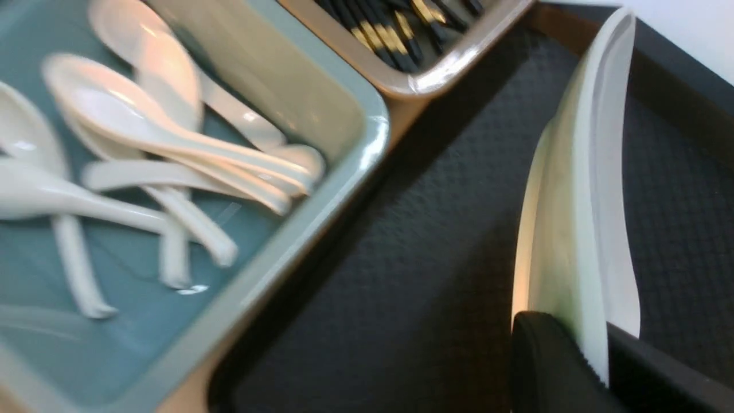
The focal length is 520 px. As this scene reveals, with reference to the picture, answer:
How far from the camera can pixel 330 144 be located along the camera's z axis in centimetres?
32.1

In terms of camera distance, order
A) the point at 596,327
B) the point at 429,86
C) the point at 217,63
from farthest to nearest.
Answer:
1. the point at 217,63
2. the point at 429,86
3. the point at 596,327

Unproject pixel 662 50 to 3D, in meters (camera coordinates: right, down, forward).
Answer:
(0.213, -0.118, 0.378)

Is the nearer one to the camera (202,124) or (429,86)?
(429,86)

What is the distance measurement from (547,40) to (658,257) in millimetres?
179

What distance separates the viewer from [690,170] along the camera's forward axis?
0.385 meters

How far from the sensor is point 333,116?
0.301 m

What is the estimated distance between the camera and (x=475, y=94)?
378 mm

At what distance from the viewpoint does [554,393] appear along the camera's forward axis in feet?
0.271

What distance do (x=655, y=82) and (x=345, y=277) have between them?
27.1 centimetres

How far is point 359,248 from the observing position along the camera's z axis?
13.41 inches

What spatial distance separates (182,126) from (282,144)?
0.064 m

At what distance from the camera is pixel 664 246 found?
36.7 cm

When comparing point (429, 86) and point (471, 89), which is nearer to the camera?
point (429, 86)

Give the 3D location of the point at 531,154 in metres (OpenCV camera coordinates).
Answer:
(0.116, -0.042, 0.373)

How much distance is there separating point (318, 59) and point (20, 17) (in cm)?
22.8

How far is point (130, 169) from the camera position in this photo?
314mm

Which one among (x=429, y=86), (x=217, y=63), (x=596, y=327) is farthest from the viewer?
(x=217, y=63)

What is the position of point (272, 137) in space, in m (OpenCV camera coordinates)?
(-0.065, -0.050, 0.346)

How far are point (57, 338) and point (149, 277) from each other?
0.059 m

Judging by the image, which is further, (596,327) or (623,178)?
(623,178)

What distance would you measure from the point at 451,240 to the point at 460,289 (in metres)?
0.034

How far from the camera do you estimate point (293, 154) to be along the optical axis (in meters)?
0.328
